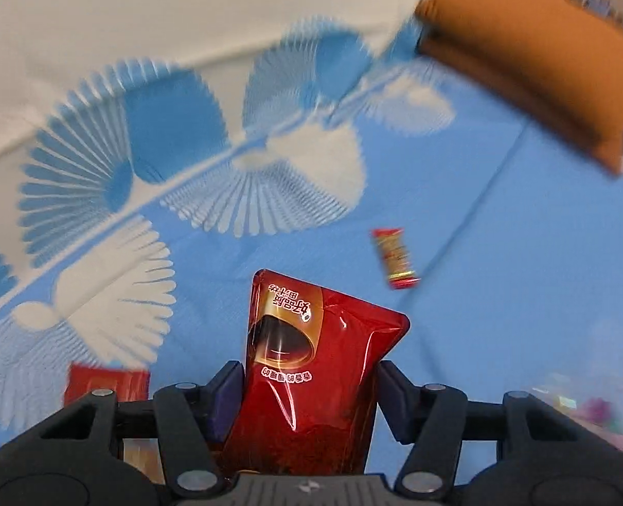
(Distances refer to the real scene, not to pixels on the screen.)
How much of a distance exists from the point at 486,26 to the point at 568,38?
18.4cm

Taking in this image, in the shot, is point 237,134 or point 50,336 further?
point 237,134

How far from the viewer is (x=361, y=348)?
5.57 inches

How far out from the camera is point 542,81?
1.939ft

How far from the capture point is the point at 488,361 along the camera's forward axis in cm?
30.6

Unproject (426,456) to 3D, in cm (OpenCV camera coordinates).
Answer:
(2.2, 3.9, 6.4)

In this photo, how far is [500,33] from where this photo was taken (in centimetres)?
59.7

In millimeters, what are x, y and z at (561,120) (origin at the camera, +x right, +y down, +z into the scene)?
(495, -273, 613)

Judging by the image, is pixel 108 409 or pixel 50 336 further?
pixel 50 336

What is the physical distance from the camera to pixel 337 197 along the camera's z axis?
16.27 inches

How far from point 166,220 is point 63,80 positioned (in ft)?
0.582

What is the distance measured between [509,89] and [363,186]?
0.496 m

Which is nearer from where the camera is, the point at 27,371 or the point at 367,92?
the point at 27,371

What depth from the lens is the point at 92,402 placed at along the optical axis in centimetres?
7.9

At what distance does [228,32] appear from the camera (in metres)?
0.368

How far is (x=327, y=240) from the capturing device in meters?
0.376

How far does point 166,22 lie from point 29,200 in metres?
0.211

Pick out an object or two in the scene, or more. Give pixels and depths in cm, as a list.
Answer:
- red packet (317, 374): 13.5 cm
- blue bedspread (528, 240): 41.2 cm
